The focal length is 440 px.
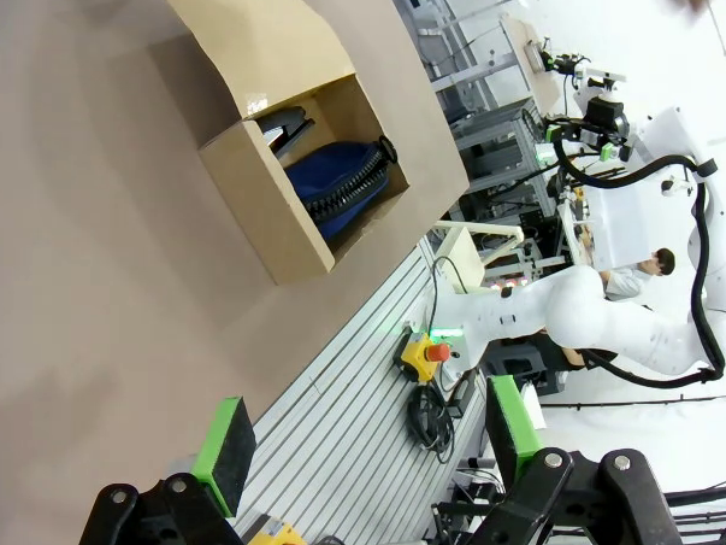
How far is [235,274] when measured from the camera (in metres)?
0.46

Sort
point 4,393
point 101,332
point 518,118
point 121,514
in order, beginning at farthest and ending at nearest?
1. point 518,118
2. point 101,332
3. point 4,393
4. point 121,514

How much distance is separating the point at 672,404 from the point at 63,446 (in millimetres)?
3345

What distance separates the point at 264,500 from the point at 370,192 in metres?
0.47

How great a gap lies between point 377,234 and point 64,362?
49.3cm

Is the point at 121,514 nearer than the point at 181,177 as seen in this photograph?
Yes

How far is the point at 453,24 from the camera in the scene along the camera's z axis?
11.306ft

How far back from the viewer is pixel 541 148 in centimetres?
237.7

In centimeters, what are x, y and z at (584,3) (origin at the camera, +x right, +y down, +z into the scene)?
(195.9, -237.6, 298.5)

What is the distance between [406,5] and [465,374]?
3025 mm

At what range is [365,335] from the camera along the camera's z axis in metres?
0.84

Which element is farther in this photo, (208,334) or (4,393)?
(208,334)

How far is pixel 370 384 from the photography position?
829 millimetres

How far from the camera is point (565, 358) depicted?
272.2 centimetres

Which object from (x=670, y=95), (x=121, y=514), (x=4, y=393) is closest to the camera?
(x=121, y=514)

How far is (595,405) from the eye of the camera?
2.86 m

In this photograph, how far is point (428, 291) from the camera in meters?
1.05

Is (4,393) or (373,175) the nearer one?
(4,393)

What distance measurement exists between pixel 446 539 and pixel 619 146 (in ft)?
3.00

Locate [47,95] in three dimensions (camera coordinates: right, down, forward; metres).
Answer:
(-0.292, -0.164, 0.306)

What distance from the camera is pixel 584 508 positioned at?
89 mm

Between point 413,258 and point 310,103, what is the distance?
50.8 centimetres

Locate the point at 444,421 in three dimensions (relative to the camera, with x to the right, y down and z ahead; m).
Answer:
(0.192, 0.349, 0.972)
